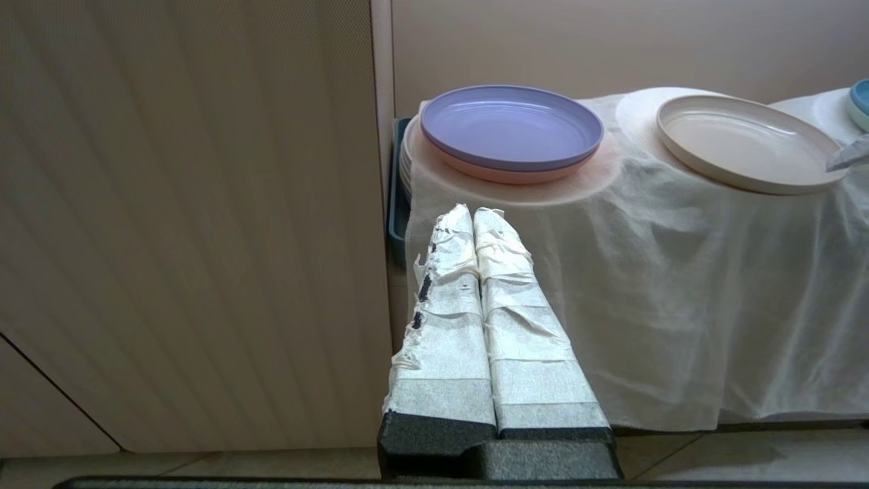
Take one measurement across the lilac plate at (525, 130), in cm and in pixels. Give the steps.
Physical span: about 19.2 cm
Edge pixels: (422, 115), (600, 141)
Span in the image = sqrt((600 - 422)^2 + (141 - 115)^2) = 180 px
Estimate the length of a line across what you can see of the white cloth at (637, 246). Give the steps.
Physical span: about 42.1 cm
Edge pixels: (637, 92), (637, 426)
Span in the image = 426 - 92 = 334 px
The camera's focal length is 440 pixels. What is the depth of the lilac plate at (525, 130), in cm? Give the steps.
Depth = focal length * physical span / span in the image = 440 * 19.2 / 180 = 46.9 cm
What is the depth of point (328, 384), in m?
0.530
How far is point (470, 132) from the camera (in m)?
0.491
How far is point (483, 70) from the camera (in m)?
0.669
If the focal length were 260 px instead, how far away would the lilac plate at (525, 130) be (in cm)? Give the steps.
Depth = focal length * physical span / span in the image = 260 * 19.2 / 180 = 27.7 cm
